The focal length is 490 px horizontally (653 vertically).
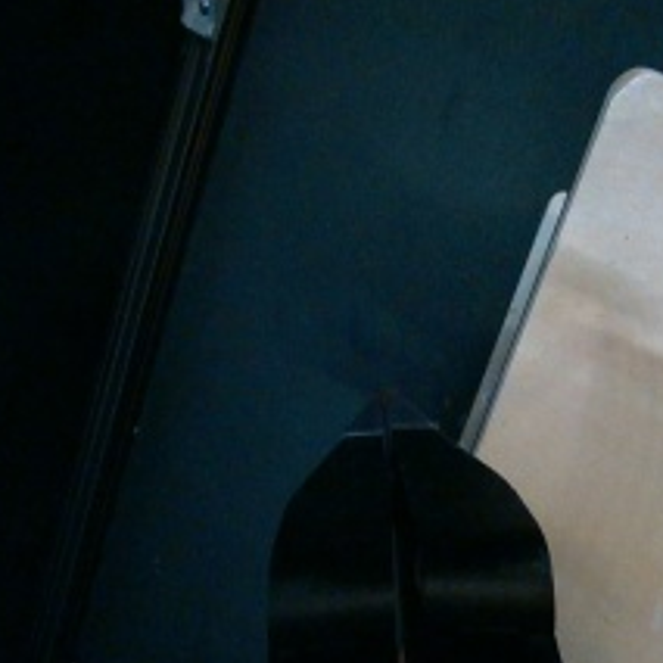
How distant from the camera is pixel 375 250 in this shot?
25.3 centimetres

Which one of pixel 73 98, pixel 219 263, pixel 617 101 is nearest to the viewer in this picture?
pixel 617 101

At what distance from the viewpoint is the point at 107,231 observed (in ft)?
0.868

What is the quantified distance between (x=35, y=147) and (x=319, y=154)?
5.10 inches

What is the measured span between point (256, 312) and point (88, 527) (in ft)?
0.451

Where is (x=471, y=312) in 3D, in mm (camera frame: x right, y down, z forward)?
(70, -7, 241)

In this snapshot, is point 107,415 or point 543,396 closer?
point 543,396

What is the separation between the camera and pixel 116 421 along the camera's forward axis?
0.282 meters

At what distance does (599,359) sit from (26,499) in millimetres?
284

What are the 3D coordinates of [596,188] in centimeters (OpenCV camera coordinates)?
(6.8, -2.8, 12.2)

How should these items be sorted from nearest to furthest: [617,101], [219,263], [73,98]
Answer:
[617,101] < [73,98] < [219,263]

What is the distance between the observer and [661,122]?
117 mm

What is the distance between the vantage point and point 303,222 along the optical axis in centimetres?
26.2

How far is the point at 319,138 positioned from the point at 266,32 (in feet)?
0.178

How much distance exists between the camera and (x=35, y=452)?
266 mm

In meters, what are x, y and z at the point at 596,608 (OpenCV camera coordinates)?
(0.070, 0.055, 0.123)

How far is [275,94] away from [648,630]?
0.240 meters

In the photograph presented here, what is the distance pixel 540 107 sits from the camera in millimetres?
232

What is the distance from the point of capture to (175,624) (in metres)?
0.282

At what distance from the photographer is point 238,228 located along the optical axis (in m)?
0.272

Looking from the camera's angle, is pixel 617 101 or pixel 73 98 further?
pixel 73 98

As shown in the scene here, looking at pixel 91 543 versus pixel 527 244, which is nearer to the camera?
pixel 527 244
